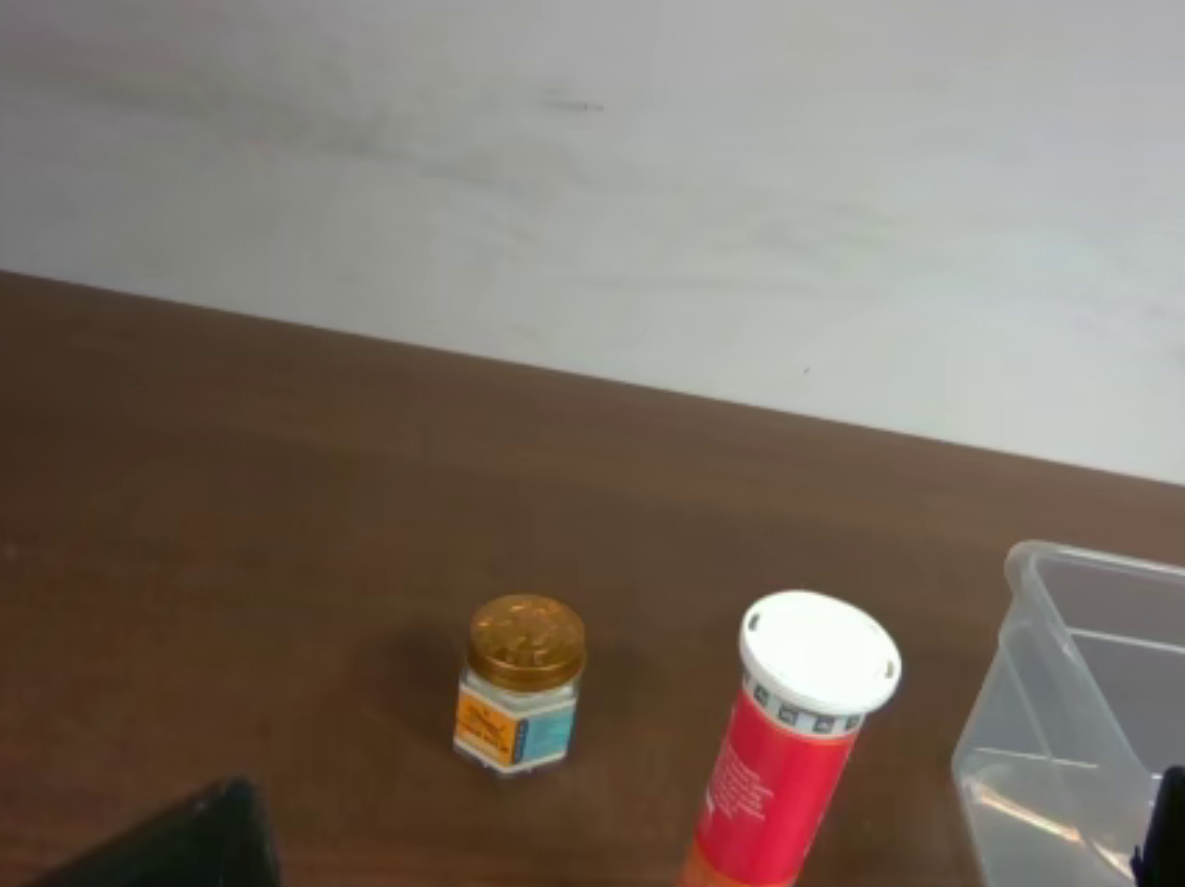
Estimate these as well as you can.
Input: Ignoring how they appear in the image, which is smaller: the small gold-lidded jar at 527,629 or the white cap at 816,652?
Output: The white cap.
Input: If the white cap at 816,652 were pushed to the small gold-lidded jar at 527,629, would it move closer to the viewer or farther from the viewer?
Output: Farther.
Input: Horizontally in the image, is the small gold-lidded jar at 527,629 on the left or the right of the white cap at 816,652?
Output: Left.
